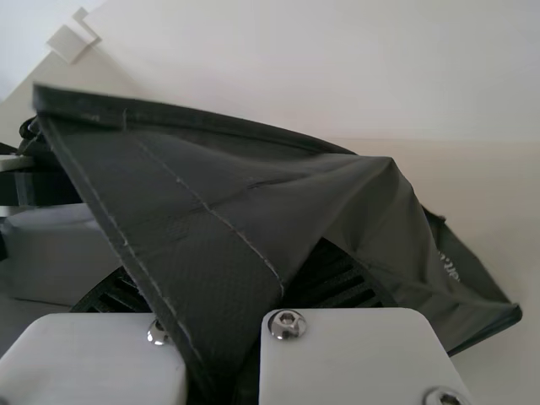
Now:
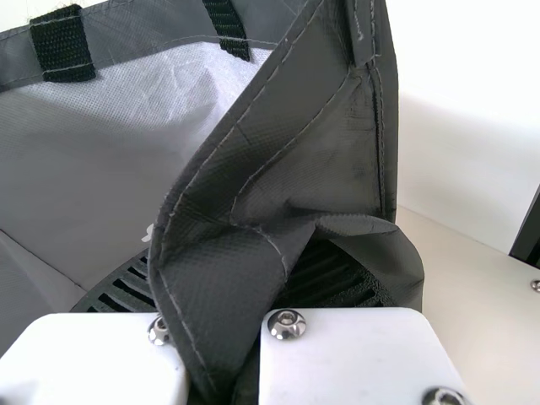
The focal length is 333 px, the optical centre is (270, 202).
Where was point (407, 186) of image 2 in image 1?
[442, 123]
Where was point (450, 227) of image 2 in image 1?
[490, 143]
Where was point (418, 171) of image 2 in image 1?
[448, 104]
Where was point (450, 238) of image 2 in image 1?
[492, 151]
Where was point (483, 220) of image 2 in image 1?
[515, 124]
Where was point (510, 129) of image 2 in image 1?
[511, 37]
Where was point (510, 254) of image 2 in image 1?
out of view
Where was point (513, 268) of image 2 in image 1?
out of view
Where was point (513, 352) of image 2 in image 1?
out of view
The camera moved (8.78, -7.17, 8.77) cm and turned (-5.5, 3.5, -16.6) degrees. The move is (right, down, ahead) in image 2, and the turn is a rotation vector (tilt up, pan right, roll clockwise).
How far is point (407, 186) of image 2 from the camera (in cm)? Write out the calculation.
In image 1: (442, 123)
Lens distortion: small
Without the rotation = (442, 123) rotated by (5.5, -3.5, 16.6) degrees = (440, 141)
Disparity in y = 141 − 186 = -45 px
Pixels from centre = 141 − 202 = -61 px
Depth = (focal length × move down − pixels from centre × move ahead) ÷ disparity = (333 × (-7.17) − (-61) × 8.77) ÷ (-45) = (-2387.61 − (-534.97)) ÷ (-45) = -1852.64 ÷ (-45) = 41.2 cm
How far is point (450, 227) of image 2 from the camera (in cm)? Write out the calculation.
In image 1: (490, 143)
Lens distortion: small
Without the rotation = (490, 143) rotated by (5.5, -3.5, 16.6) degrees = (476, 174)
Disparity in y = 174 − 227 = -53 px
Pixels from centre = 174 − 202 = -28 px
Depth = (focal length × move down − pixels from centre × move ahead) ÷ disparity = (333 × (-7.17) − (-28) × 8.77) ÷ (-53) = (-2387.61 − (-245.56)) ÷ (-53) = -2142.05 ÷ (-53) = 40.4 cm
